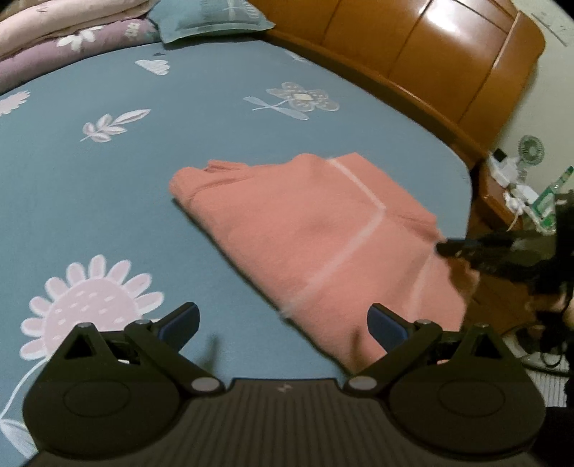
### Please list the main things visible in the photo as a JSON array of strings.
["bedsheet", "orange cloth", "pillow", "folded bedding", "headboard", "small fan", "green bottle", "black gripper fingers", "second gripper"]

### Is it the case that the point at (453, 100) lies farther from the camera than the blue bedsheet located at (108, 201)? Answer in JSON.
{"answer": true}

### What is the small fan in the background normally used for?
Circulating air to cool people

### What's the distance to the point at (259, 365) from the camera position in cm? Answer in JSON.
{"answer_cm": 19.9}

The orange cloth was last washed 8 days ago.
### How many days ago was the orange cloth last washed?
The orange cloth was last washed 8 days ago.

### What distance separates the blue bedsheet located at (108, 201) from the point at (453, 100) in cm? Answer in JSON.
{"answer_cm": 85.6}

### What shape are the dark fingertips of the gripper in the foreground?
Rounded, with domed ends

